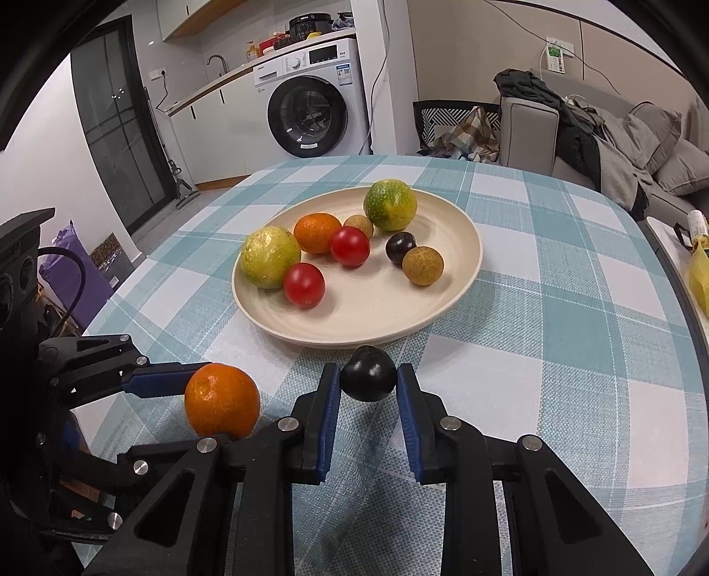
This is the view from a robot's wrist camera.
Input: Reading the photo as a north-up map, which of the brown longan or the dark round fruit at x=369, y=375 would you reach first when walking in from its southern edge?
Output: The dark round fruit
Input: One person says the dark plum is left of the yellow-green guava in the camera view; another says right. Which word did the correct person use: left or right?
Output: Right
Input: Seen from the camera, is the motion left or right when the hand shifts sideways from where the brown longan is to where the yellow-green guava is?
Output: Left
